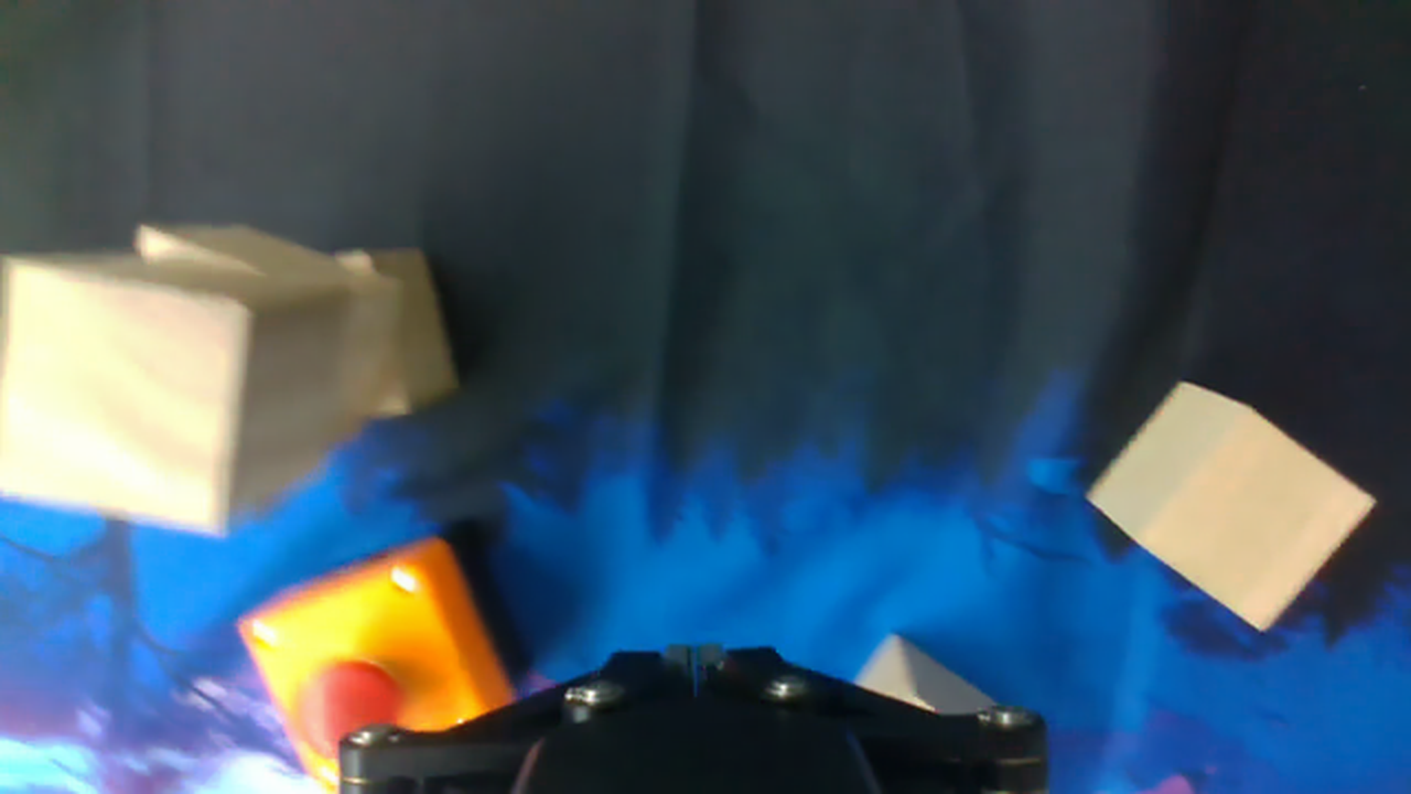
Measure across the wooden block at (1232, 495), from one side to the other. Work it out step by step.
Physical span: about 6.0 cm
Edges: (1178, 570), (1280, 431)
Span in pixels = sqrt((1280 - 1178)^2 + (570 - 431)^2) = 172 px
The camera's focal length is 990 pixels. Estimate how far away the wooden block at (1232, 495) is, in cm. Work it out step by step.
Distance = focal length * physical span / span in pixels = 990 * 6.0 / 172 = 34.5 cm
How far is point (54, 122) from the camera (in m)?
0.408
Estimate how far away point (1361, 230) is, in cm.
39.0
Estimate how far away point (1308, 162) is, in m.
0.387
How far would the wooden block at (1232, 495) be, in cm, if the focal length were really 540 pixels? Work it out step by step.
Distance = focal length * physical span / span in pixels = 540 * 6.0 / 172 = 18.8 cm
